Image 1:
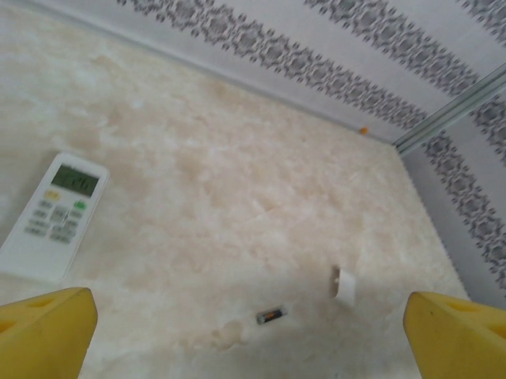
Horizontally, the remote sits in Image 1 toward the left.
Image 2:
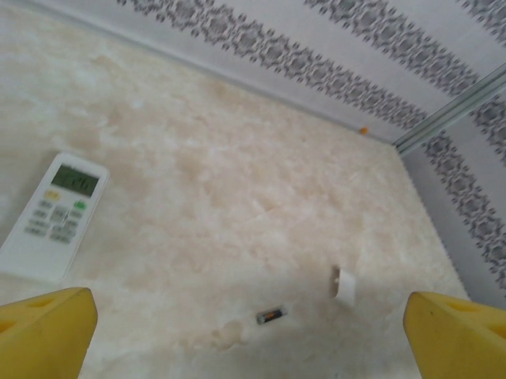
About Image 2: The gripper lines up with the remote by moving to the left.
